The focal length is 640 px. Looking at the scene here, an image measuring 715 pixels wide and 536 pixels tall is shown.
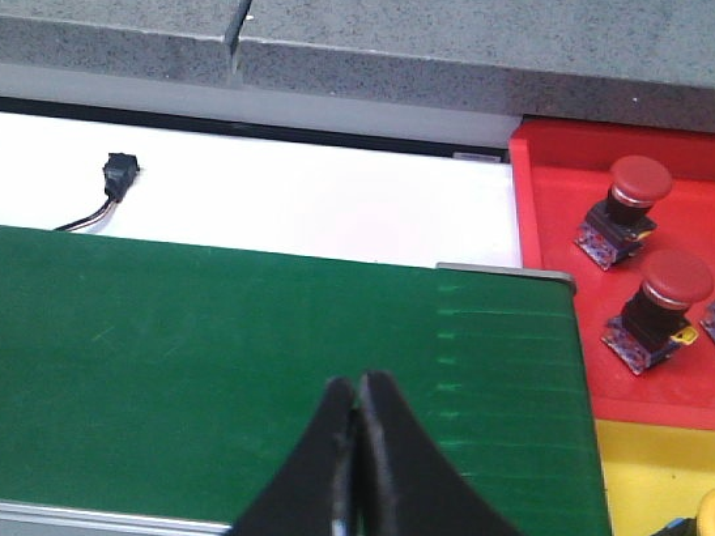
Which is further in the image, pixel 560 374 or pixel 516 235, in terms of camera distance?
pixel 516 235

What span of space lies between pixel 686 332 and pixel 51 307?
1.152ft

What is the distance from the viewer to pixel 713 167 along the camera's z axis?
0.503 metres

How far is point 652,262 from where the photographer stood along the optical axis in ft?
1.190

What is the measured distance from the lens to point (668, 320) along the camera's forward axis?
0.370 m

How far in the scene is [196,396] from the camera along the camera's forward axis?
307mm

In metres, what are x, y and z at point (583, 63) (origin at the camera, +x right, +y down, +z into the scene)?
(0.159, -0.144, 0.454)

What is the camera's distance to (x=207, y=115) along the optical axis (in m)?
0.528

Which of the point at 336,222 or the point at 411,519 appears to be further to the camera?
the point at 336,222

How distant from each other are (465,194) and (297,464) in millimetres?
434

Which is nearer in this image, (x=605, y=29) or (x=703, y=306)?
(x=703, y=306)

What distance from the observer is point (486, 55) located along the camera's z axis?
45.4 centimetres

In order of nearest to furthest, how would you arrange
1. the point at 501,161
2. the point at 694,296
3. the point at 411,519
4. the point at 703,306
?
1. the point at 411,519
2. the point at 694,296
3. the point at 703,306
4. the point at 501,161

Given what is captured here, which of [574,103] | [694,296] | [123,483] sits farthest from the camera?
[574,103]

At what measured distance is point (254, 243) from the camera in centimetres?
45.8

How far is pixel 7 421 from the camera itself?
295mm

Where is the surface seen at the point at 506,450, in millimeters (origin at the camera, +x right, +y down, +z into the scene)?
(68, 83, 299)

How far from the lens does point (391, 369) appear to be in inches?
12.66

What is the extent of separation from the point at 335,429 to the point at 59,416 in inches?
9.72

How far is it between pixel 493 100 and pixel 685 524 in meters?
0.296

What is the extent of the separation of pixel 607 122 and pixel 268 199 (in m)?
0.261

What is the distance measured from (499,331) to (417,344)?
0.147 ft

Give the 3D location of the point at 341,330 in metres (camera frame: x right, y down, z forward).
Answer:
(-0.008, 0.032, 0.334)
